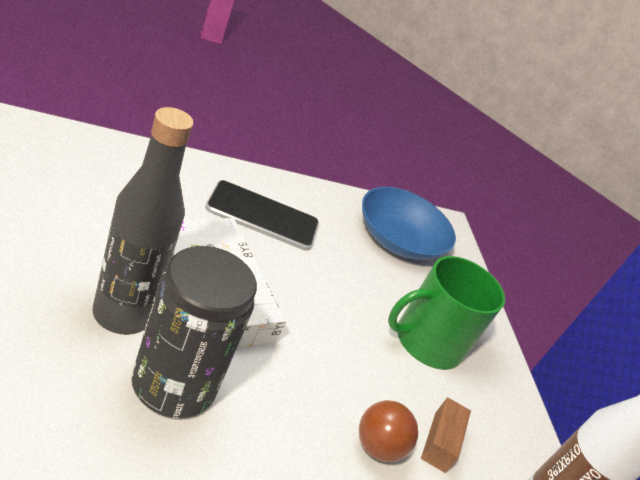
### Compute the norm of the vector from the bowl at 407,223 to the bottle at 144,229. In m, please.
approx. 0.482 metres

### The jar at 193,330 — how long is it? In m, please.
approx. 0.157 metres

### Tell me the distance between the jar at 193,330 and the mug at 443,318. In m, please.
approx. 0.309 metres

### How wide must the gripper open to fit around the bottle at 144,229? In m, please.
approx. 0.058 metres

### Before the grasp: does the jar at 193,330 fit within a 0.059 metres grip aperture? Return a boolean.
false

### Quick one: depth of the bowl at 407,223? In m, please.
approx. 0.977 metres

